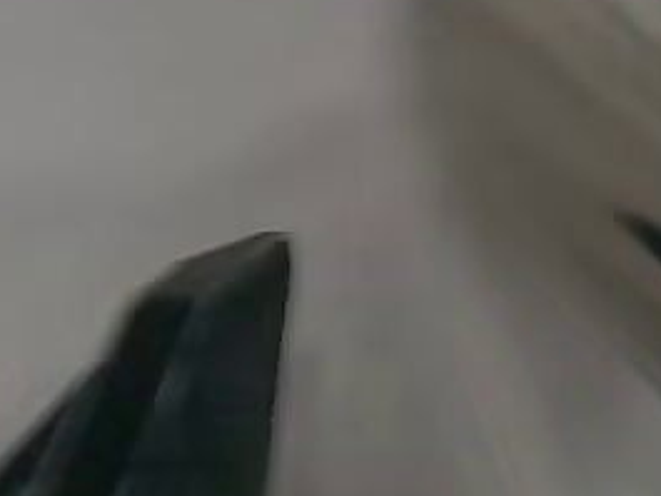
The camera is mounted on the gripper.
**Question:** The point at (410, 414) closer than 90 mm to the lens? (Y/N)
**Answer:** N

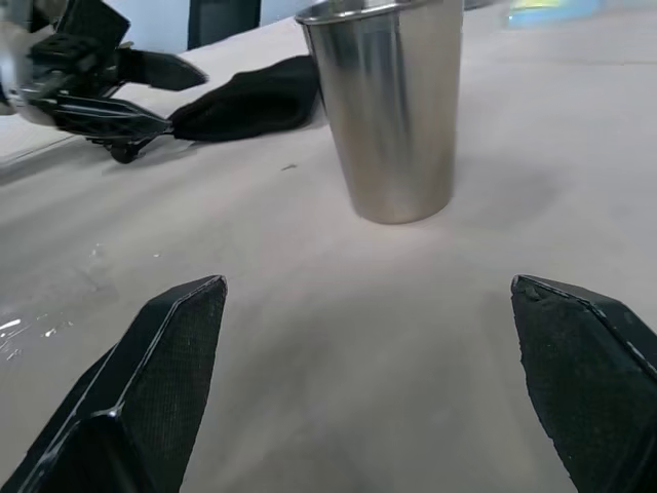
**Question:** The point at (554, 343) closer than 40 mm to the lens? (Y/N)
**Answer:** N

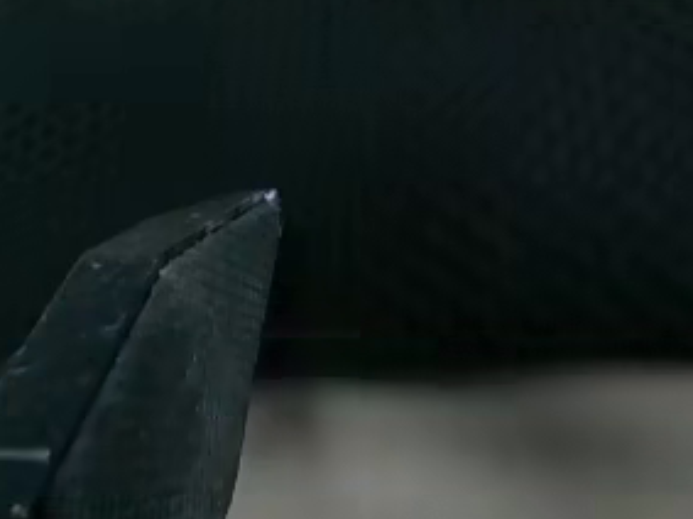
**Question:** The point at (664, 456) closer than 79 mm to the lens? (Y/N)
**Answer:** N

